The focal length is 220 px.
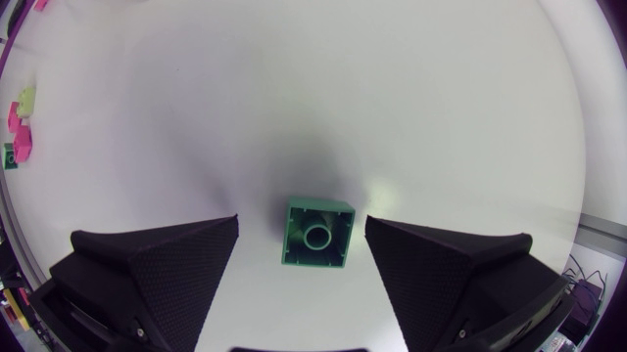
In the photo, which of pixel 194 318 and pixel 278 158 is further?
pixel 278 158

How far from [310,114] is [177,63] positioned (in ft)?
0.36

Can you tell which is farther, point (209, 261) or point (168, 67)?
point (168, 67)

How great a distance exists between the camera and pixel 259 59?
0.14 metres

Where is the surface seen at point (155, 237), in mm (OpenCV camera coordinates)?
(-44, 21, 53)

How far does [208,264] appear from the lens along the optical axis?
0.07 m

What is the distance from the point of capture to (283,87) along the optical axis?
144 mm

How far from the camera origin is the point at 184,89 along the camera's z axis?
14.1 cm

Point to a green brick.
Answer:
(317, 233)

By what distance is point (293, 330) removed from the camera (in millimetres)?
166

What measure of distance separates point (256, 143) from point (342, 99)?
0.07 metres

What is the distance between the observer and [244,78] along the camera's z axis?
14.2 cm

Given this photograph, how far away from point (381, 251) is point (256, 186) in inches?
3.71

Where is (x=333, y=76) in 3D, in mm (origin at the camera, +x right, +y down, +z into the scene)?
(20, -61, 144)

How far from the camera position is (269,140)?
0.484ft

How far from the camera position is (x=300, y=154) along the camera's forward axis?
149 mm

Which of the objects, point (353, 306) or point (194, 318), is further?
point (353, 306)

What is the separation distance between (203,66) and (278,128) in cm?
7.4
